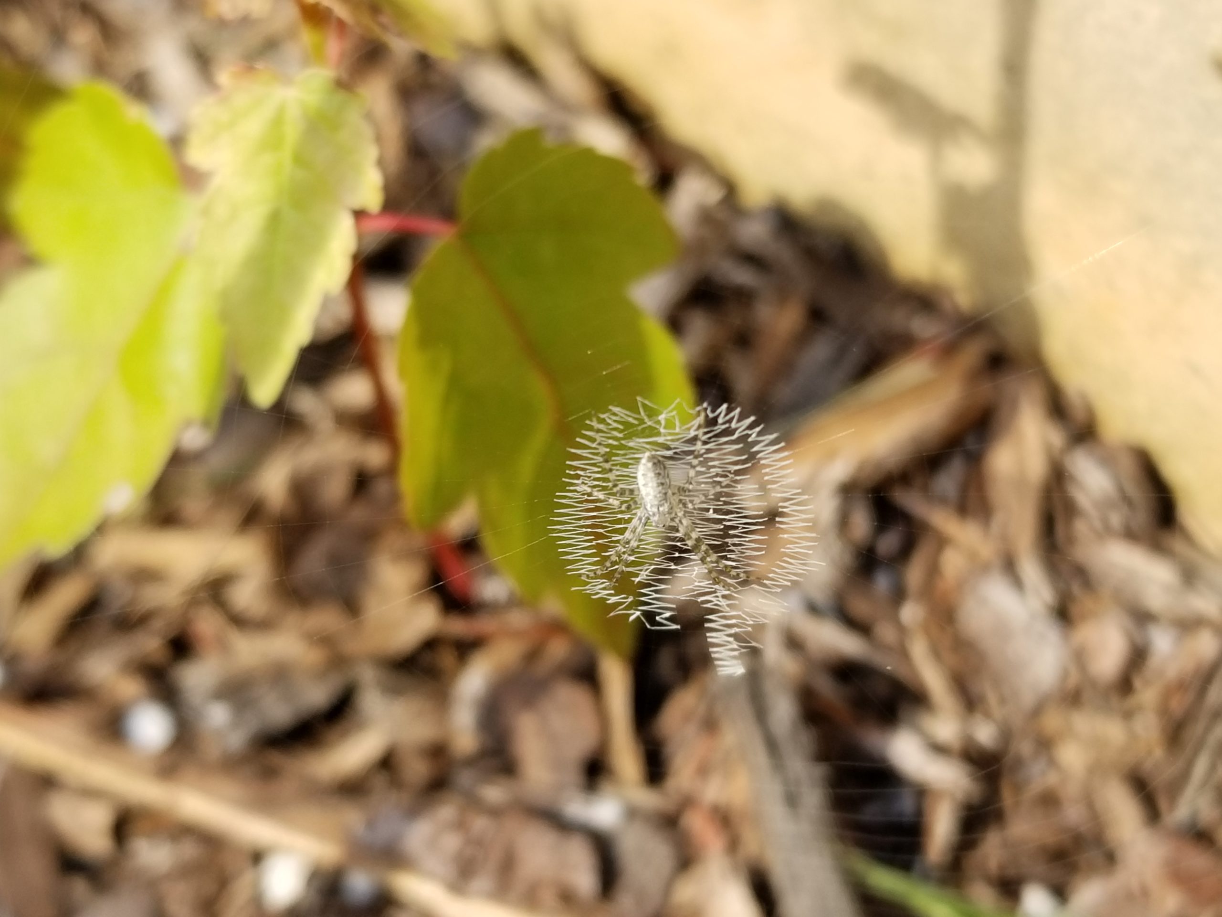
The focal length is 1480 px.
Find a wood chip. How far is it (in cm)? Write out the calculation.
Location: (1012, 642)
Endpoints: (979, 575), (1042, 702)
Apparent span = sqrt((1042 - 979)^2 + (702 - 575)^2) = 142 px
True span ≈ 2.0 cm
Distance from the camera = focal length * true span / apparent span = 1480 * 2.0 / 142 = 20.8 cm
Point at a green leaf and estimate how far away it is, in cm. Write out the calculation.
Location: (531, 351)
Endpoints: (502, 568), (561, 145)
Apparent span = sqrt((561 - 502)^2 + (568 - 145)^2) = 427 px
True span ≈ 4.9 cm
Distance from the camera = focal length * true span / apparent span = 1480 * 4.9 / 427 = 17.0 cm
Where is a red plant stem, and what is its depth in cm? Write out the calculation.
Location: (390, 429)
Endpoints: (353, 261), (463, 603)
Apparent span = sqrt((463 - 353)^2 + (603 - 261)^2) = 359 px
True span ≈ 4.8 cm
Distance from the camera = focal length * true span / apparent span = 1480 * 4.8 / 359 = 19.8 cm
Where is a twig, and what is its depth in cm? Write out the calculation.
Location: (620, 720)
Endpoints: (607, 651), (631, 785)
Apparent span = sqrt((631 - 607)^2 + (785 - 651)^2) = 136 px
True span ≈ 1.9 cm
Distance from the camera = focal length * true span / apparent span = 1480 * 1.9 / 136 = 20.7 cm
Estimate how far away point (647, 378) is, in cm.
17.6
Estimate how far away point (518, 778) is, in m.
0.21
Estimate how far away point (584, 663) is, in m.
0.21
